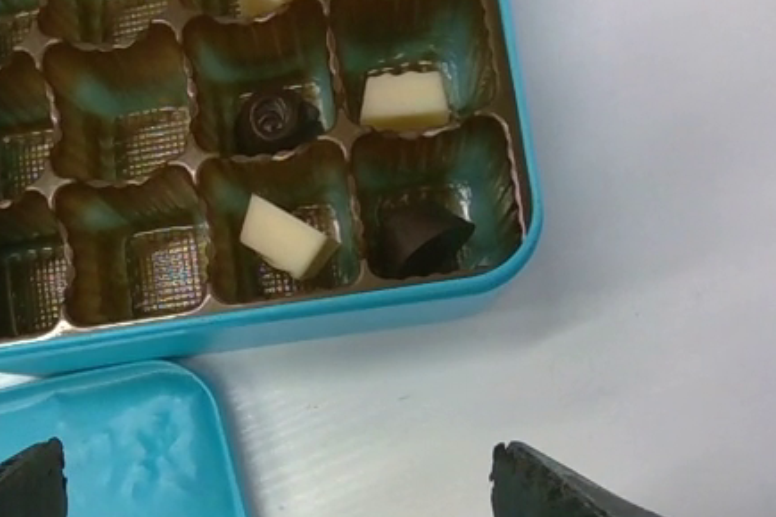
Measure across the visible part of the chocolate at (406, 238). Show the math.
Physical span ≈ 2.5 cm
Opposite edges: (378, 231), (457, 253)
Span in pixels = √((457 - 378)² + (253 - 231)²) = 82 px
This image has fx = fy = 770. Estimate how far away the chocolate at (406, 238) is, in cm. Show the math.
Depth = focal length × physical span / span in pixels = 770 × 2.5 / 82 = 23.5 cm
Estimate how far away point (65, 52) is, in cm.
23.1
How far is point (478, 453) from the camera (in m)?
0.25
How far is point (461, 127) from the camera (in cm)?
21.4
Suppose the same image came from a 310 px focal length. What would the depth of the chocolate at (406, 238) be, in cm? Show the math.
Depth = focal length × physical span / span in pixels = 310 × 2.5 / 82 = 9.5 cm
